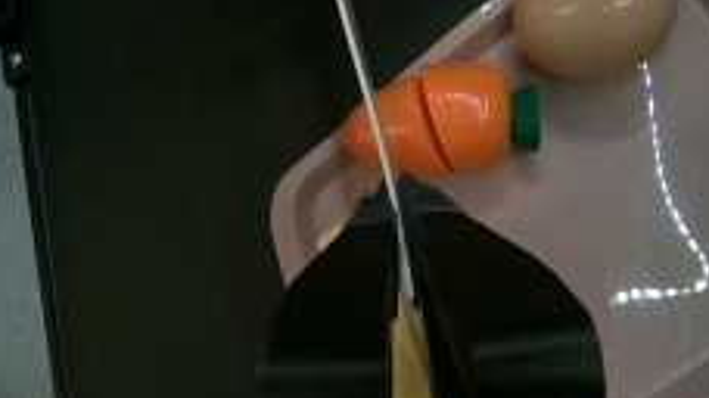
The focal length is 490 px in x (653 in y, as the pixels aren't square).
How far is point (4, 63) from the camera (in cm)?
33.5
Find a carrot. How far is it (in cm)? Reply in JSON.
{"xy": [443, 119], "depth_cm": 21.8}
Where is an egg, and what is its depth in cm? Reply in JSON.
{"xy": [601, 4], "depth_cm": 20.0}
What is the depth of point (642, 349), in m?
0.209
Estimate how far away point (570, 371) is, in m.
0.071
